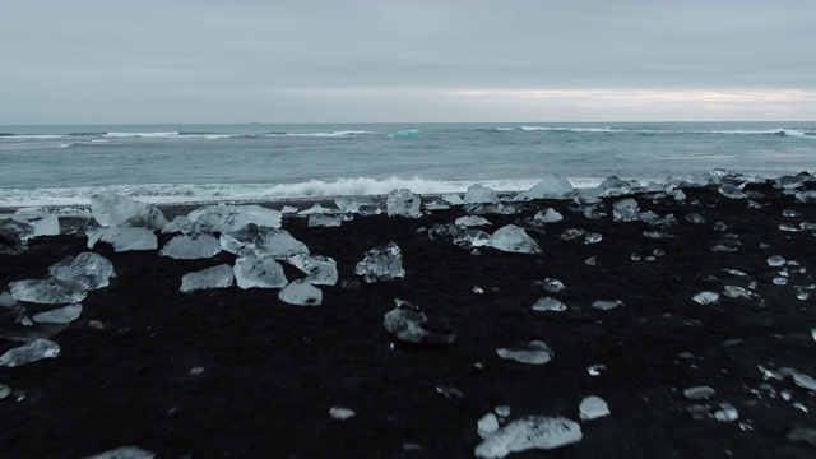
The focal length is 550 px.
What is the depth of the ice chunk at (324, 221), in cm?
486.9
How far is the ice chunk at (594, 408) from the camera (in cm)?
173.3
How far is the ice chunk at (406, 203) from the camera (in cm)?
557.8
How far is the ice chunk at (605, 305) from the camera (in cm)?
272.9
